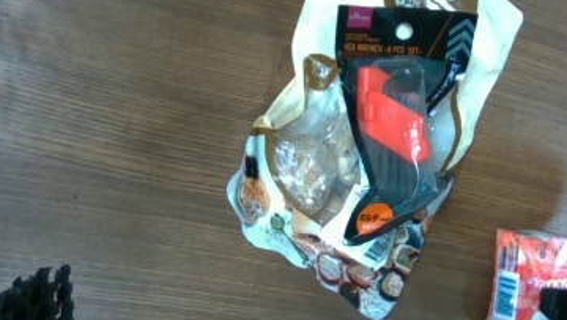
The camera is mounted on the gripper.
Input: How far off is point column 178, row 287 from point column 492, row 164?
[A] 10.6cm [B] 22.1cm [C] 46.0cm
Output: B
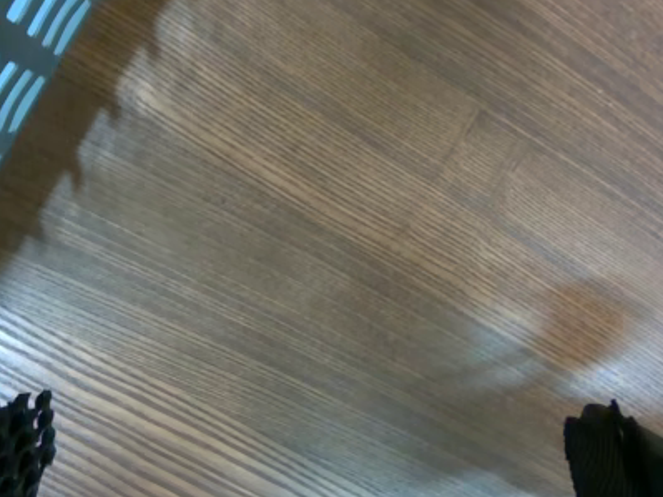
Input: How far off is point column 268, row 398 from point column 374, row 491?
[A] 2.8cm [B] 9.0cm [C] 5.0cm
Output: B
